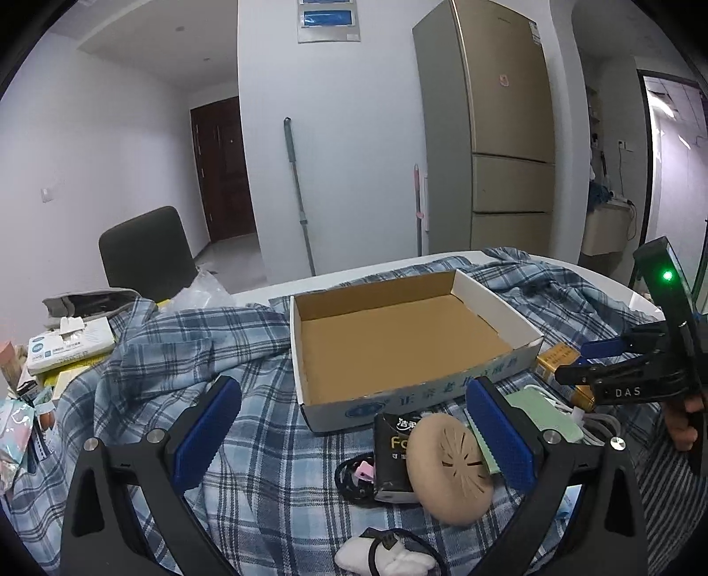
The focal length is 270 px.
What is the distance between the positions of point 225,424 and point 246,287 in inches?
94.28

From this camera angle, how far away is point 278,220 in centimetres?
132.7

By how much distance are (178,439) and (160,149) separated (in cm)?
332.2

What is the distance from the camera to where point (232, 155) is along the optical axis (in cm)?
319.0

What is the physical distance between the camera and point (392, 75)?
105.8cm

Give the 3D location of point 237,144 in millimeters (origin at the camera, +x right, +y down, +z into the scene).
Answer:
(-1632, -2183, 3131)

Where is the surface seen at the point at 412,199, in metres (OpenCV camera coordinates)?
(0.325, -0.553, 1.408)

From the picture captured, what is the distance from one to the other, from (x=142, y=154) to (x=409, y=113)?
2418mm

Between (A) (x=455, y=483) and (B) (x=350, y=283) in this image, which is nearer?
(A) (x=455, y=483)

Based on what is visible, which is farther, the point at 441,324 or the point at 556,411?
the point at 441,324

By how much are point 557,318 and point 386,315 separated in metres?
0.248

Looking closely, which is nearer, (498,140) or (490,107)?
(490,107)

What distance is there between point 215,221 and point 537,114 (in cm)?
404.4

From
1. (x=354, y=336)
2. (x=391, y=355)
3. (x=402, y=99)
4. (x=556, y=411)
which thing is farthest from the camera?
(x=402, y=99)

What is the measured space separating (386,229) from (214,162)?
318.8cm

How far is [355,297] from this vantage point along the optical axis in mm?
357

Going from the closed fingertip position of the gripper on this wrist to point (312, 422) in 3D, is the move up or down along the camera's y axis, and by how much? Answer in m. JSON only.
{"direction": "down", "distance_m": 0.059}

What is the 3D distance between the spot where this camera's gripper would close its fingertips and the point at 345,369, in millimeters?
147

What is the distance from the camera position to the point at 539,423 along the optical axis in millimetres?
145

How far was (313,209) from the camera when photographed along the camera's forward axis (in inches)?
52.67

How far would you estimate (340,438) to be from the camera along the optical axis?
203 mm

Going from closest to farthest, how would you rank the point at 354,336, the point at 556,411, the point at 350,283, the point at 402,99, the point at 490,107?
1. the point at 556,411
2. the point at 354,336
3. the point at 350,283
4. the point at 490,107
5. the point at 402,99

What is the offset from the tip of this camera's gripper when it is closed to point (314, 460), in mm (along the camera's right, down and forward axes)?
(-30, 90, 53)

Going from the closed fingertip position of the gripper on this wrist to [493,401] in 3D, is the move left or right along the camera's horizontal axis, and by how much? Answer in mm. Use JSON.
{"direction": "right", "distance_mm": 52}

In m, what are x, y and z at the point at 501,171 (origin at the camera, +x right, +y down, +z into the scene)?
(0.613, -0.530, 0.920)

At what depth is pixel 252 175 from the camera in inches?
46.88

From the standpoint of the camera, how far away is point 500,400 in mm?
85
